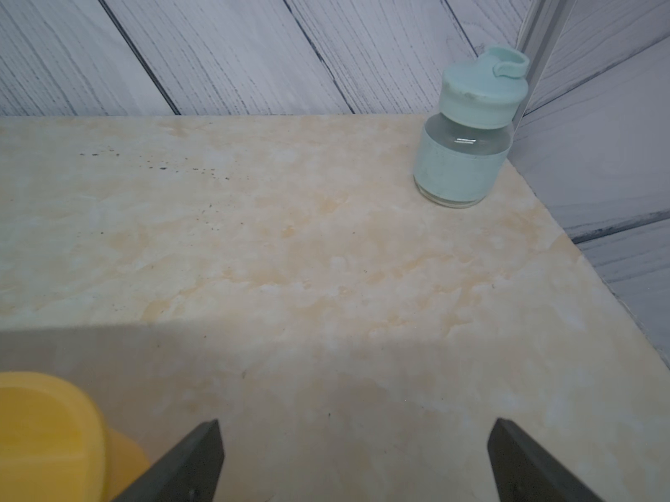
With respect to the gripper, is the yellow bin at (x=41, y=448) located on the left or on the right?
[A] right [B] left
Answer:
B
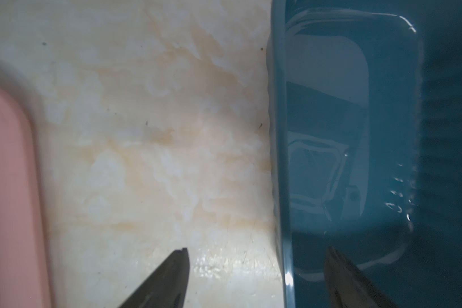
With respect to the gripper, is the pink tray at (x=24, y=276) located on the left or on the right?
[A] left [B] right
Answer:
A
